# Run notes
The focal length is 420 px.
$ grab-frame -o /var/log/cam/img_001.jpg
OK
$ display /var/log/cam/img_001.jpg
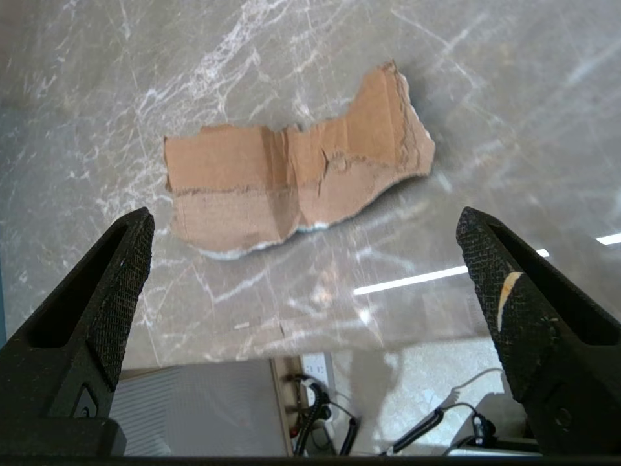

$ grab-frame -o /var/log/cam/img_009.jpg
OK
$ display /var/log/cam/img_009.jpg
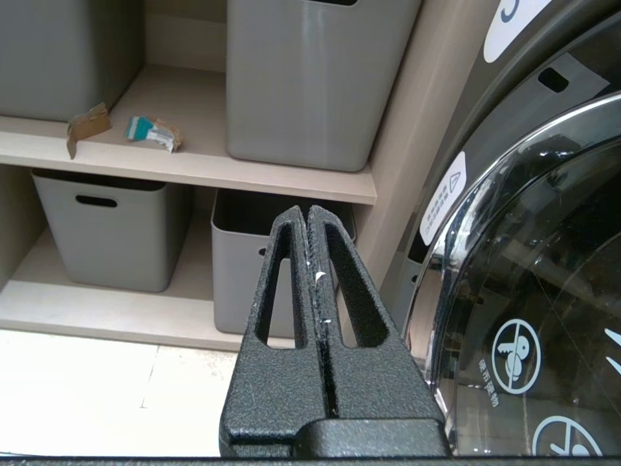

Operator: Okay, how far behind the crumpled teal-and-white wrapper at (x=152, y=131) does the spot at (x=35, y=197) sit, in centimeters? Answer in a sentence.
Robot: Taking the crumpled teal-and-white wrapper at (x=152, y=131) as the reference, the spot at (x=35, y=197) is farther away by 26.7 cm.
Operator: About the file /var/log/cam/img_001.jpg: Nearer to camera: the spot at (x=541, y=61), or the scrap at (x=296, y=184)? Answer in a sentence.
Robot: Of the spot at (x=541, y=61) and the scrap at (x=296, y=184), nearest the camera position is the spot at (x=541, y=61).
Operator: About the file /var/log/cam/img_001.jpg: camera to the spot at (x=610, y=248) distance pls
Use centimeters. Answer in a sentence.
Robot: Along the camera's viewing axis, the spot at (x=610, y=248) is 13.7 cm out.
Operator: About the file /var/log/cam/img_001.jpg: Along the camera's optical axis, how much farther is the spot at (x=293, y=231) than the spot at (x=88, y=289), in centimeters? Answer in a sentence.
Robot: The difference in camera distance, the spot at (x=293, y=231) minus the spot at (x=88, y=289), is 13.3 cm.
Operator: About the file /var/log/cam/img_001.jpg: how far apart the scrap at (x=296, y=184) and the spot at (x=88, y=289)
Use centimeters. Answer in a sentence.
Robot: Measured in 3D, the distance from the scrap at (x=296, y=184) to the spot at (x=88, y=289) is 14.4 cm.
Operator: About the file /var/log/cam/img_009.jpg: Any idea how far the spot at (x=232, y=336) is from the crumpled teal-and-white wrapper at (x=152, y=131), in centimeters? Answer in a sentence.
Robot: The estimated distance from the crumpled teal-and-white wrapper at (x=152, y=131) to the spot at (x=232, y=336) is 44.6 cm.
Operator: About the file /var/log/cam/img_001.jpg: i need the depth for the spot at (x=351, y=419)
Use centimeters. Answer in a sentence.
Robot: The photo places the spot at (x=351, y=419) at a depth of 126.6 cm.
